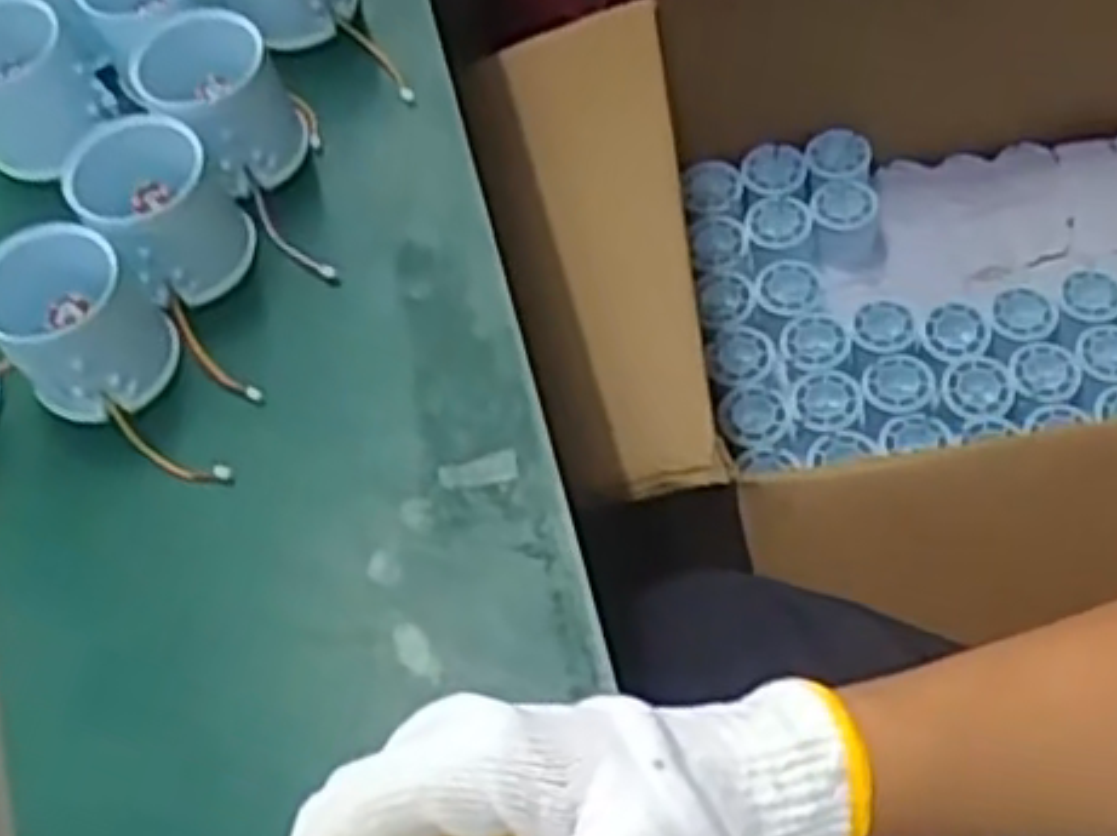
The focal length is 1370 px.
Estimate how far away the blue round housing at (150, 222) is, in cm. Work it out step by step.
Edges: (86, 135), (250, 274)
Real size ≈ 8.3 cm
Apparent size = √((250 − 86)² + (274 − 135)²) = 215 px
Distance from the camera = focal length × real size / apparent size = 1370 × 8.3 / 215 = 52.9 cm
